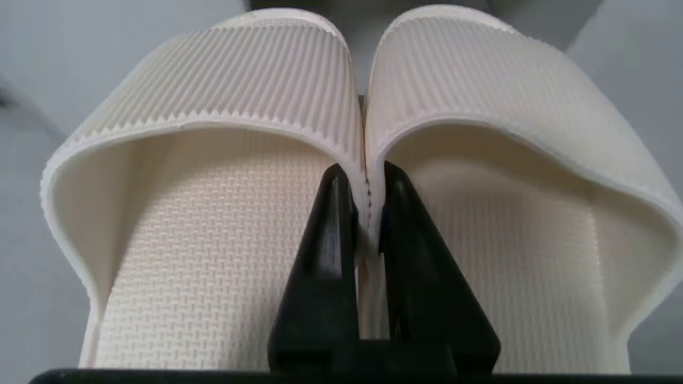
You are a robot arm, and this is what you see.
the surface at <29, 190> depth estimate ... 35.4 cm
